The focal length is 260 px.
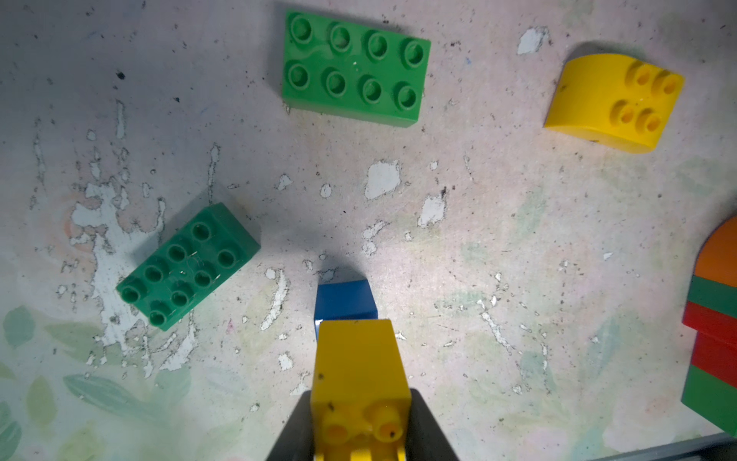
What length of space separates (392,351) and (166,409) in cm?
17.3

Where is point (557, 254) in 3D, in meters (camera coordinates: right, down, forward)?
(0.129, 0.005, 0.168)

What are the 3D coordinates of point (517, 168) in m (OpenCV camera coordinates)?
(0.091, -0.042, 0.150)

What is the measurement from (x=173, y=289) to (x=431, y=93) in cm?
16.3

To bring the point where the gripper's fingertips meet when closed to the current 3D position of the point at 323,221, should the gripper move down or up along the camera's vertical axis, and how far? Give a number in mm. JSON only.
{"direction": "up", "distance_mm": 64}

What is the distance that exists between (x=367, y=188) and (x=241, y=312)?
0.338 feet

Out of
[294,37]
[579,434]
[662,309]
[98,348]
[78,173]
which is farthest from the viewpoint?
[579,434]

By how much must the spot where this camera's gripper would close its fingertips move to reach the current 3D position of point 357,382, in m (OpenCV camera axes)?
(-0.001, -0.010, -0.012)

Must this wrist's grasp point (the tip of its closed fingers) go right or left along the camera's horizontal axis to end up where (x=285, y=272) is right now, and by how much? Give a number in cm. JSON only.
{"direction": "left", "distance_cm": 4.5}

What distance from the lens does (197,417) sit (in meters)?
0.18

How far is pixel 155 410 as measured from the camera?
17.1 cm

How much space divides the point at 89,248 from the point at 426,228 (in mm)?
188

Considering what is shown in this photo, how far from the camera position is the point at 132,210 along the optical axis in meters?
0.14

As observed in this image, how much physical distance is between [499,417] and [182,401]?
0.23 m

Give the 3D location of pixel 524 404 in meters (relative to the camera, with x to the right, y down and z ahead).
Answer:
(0.128, 0.115, 0.202)

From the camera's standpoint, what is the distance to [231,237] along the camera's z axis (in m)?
0.13

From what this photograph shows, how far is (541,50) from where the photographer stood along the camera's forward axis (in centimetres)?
13.5

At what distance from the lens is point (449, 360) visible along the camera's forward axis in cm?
18.3

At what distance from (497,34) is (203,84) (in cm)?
14.8

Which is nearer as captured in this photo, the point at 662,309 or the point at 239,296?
the point at 239,296

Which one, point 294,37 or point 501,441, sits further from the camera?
point 501,441

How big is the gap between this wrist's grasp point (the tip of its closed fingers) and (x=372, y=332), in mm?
21

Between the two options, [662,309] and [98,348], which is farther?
[662,309]

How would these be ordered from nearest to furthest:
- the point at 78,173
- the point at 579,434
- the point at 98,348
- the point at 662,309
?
1. the point at 78,173
2. the point at 98,348
3. the point at 662,309
4. the point at 579,434

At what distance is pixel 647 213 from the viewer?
166 millimetres

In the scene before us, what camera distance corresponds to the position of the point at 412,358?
18.0cm

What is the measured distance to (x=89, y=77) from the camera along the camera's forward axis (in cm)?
12.0
